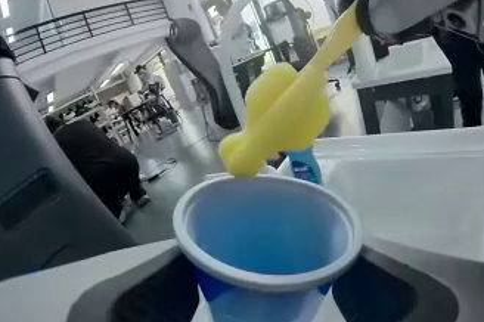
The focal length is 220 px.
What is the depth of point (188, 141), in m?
3.053
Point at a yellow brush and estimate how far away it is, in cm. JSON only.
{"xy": [285, 102], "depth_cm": 8.7}
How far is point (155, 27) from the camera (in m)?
5.315
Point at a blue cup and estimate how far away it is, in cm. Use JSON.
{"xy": [266, 242], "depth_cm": 11.8}
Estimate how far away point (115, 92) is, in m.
5.022
